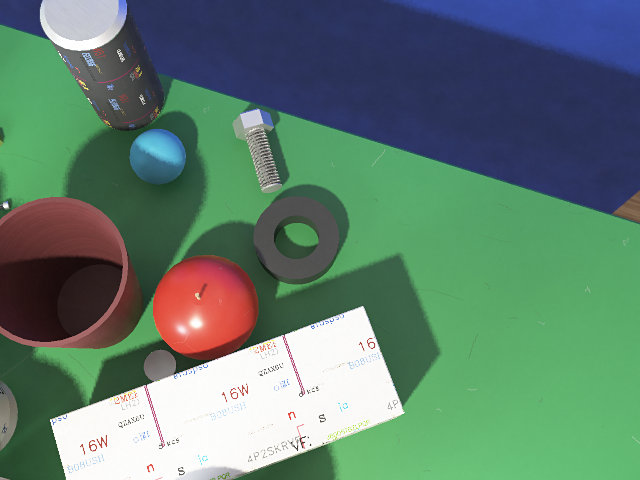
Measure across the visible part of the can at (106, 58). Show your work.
Actual span ≈ 5.0 cm
Endpoints: (71, 73), (143, 43)
Span in pixels = sqrt((143 - 71)^2 + (73 - 43)^2) = 78 px
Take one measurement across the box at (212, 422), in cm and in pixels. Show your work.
Actual span ≈ 20.2 cm
Endpoints: (66, 476), (384, 361)
Span in pixels = sqrt((384 - 66)^2 + (476 - 361)^2) = 338 px
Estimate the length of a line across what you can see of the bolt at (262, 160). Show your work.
Actual span ≈ 6.1 cm
Endpoints: (248, 111), (272, 191)
Span in pixels = sqrt((272 - 248)^2 + (191 - 111)^2) = 84 px
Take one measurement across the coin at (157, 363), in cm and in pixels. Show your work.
Actual span ≈ 2.2 cm
Endpoints: (144, 369), (174, 358)
Span in pixels = sqrt((174 - 144)^2 + (369 - 358)^2) = 32 px
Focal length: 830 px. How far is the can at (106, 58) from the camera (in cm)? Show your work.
Distance = focal length * actual span / span in pixels = 830 * 5.0 / 78 = 53.2 cm
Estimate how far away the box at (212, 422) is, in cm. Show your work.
Distance = focal length * actual span / span in pixels = 830 * 20.2 / 338 = 49.6 cm
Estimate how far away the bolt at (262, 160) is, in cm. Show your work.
Distance = focal length * actual span / span in pixels = 830 * 6.1 / 84 = 60.3 cm
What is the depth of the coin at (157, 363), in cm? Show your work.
Distance = focal length * actual span / span in pixels = 830 * 2.2 / 32 = 57.1 cm
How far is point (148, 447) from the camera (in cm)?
49.5
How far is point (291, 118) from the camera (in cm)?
62.5
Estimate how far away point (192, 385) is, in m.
0.504
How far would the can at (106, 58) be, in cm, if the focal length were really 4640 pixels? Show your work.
Distance = focal length * actual span / span in pixels = 4640 * 5.0 / 78 = 297.4 cm
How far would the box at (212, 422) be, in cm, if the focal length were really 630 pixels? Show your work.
Distance = focal length * actual span / span in pixels = 630 * 20.2 / 338 = 37.7 cm
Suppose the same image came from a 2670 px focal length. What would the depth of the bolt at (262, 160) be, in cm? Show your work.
Distance = focal length * actual span / span in pixels = 2670 * 6.1 / 84 = 193.9 cm
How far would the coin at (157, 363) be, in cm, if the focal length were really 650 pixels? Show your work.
Distance = focal length * actual span / span in pixels = 650 * 2.2 / 32 = 44.7 cm
